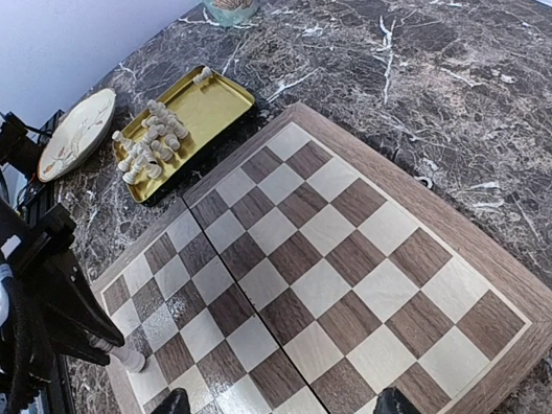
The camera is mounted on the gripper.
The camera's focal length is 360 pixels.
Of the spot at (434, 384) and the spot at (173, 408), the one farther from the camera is the spot at (434, 384).
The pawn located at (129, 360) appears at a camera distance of 23.9 cm.
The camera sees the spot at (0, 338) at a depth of 11.1 cm.
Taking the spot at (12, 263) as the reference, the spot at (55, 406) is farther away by 12.6 cm.
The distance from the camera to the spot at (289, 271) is 24.2 cm.
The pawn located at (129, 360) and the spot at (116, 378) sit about 3.4 cm from each other.
